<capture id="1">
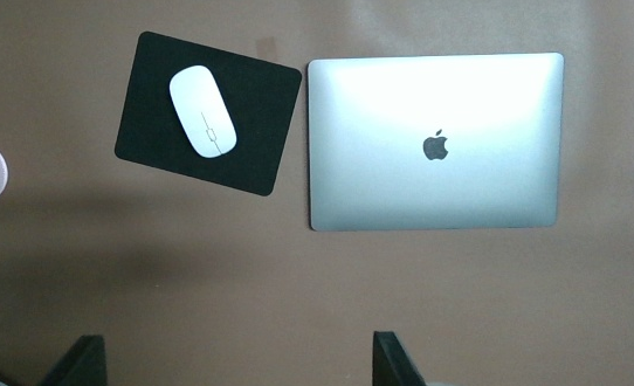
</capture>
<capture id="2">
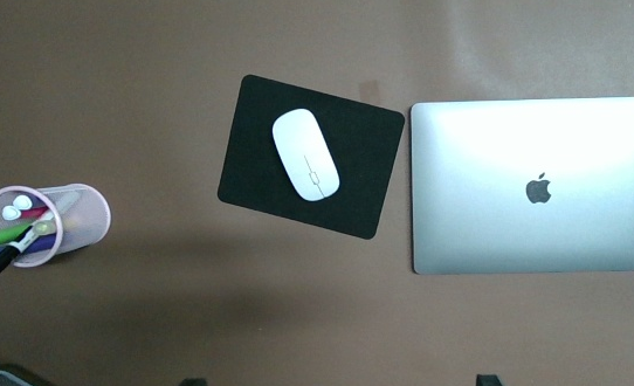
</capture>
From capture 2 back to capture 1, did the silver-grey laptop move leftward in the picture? yes
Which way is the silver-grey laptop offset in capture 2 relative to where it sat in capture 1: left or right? right
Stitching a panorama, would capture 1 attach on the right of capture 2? yes
